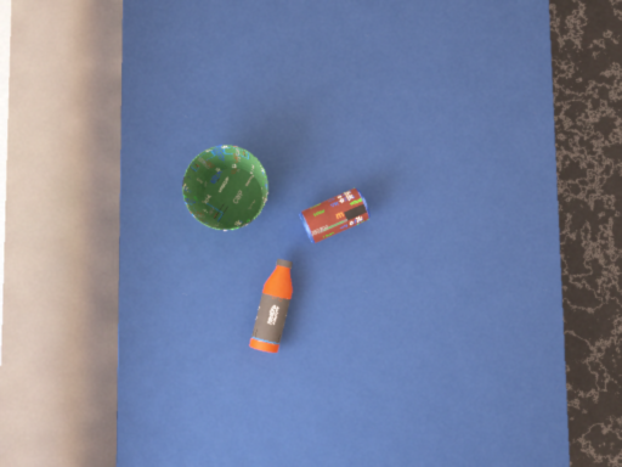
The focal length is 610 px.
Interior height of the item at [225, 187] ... 11.8 cm
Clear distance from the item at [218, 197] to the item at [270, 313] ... 8.6 cm
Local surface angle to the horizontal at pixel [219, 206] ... 0 deg
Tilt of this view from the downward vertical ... 5 deg
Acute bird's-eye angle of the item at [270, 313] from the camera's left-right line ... 76 deg
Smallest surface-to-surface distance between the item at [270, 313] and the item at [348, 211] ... 5.2 cm
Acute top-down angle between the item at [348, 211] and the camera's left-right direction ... 24 deg
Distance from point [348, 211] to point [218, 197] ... 26.0 cm
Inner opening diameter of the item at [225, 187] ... 14.9 cm
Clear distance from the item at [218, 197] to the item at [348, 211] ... 7.0 cm
